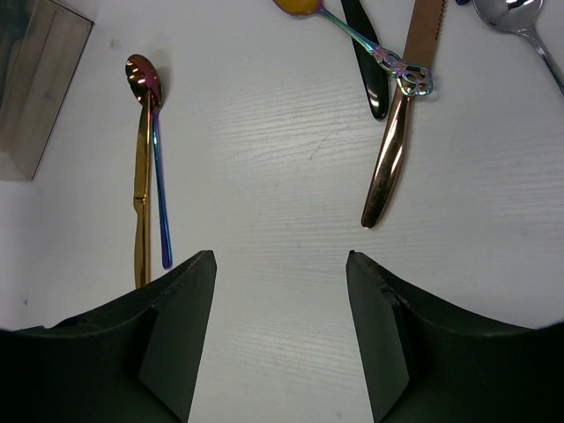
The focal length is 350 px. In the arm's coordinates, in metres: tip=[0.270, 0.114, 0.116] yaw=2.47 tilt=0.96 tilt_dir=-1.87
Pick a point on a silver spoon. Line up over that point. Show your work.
Silver spoon: pixel (520, 22)
Spot straight below the gripper: (355, 240)
Error right in the picture ≈ 0.102 m
Error up in the picture ≈ 0.129 m
Picture right, in the arm's axes = (cos(yaw), sin(yaw)) = (cos(2.47), sin(2.47)) = (-0.783, 0.622)
Picture up, in the arm's axes = (-sin(yaw), cos(yaw)) = (-0.622, -0.783)
Move = error right · picture right + error up · picture up = 0.102 · (-0.783, 0.622) + 0.129 · (-0.622, -0.783) = (-0.160, -0.038) m
Target = tip + move = (0.270, 0.114) + (-0.160, -0.038) = (0.110, 0.076) m
Distance to move = √((-0.160)² + (-0.038)²) = 0.164 m
Lined up before the move (within 0.02 m)? 0.164 ≥ 0.02, so no
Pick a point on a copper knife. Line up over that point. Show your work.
Copper knife: pixel (392, 145)
Spot straight below the gripper: (355, 240)
Error right in the picture ≈ 0.029 m
Error up in the picture ≈ 0.065 m
Picture right, in the arm's axes = (cos(yaw), sin(yaw)) = (cos(2.47), sin(2.47)) = (-0.783, 0.622)
Picture up, in the arm's axes = (-sin(yaw), cos(yaw)) = (-0.622, -0.783)
Move = error right · picture right + error up · picture up = 0.029 · (-0.783, 0.622) + 0.065 · (-0.622, -0.783) = (-0.063, -0.033) m
Target = tip + move = (0.270, 0.114) + (-0.063, -0.033) = (0.207, 0.081) m
Distance to move = √((-0.063)² + (-0.033)²) = 0.071 m
Lined up before the move (within 0.02 m)? 0.071 ≥ 0.02, so no
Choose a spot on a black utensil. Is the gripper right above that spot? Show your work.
Black utensil: pixel (366, 62)
Spot straight below the gripper: (355, 240)
Error right in the picture ≈ 0.012 m
Error up in the picture ≈ 0.125 m
Picture right, in the arm's axes = (cos(yaw), sin(yaw)) = (cos(2.47), sin(2.47)) = (-0.783, 0.622)
Picture up, in the arm's axes = (-sin(yaw), cos(yaw)) = (-0.622, -0.783)
Move = error right · picture right + error up · picture up = 0.012 · (-0.783, 0.622) + 0.125 · (-0.622, -0.783) = (-0.087, -0.090) m
Target = tip + move = (0.270, 0.114) + (-0.087, -0.090) = (0.183, 0.024) m
Distance to move = √((-0.087)² + (-0.090)²) = 0.125 m
Lined up (within 0.02 m)? 0.125 ≥ 0.02, so no
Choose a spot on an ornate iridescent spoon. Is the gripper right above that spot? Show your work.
Ornate iridescent spoon: pixel (352, 31)
Spot straight below the gripper: (355, 240)
Error right in the picture ≈ 0.004 m
Error up in the picture ≈ 0.148 m
Picture right, in the arm's axes = (cos(yaw), sin(yaw)) = (cos(2.47), sin(2.47)) = (-0.783, 0.622)
Picture up, in the arm's axes = (-sin(yaw), cos(yaw)) = (-0.622, -0.783)
Move = error right · picture right + error up · picture up = 0.004 · (-0.783, 0.622) + 0.148 · (-0.622, -0.783) = (-0.095, -0.113) m
Target = tip + move = (0.270, 0.114) + (-0.095, -0.113) = (0.175, 0.001) m
Distance to move = √((-0.095)² + (-0.113)²) = 0.148 m
Lined up (within 0.02 m)? 0.148 ≥ 0.02, so no
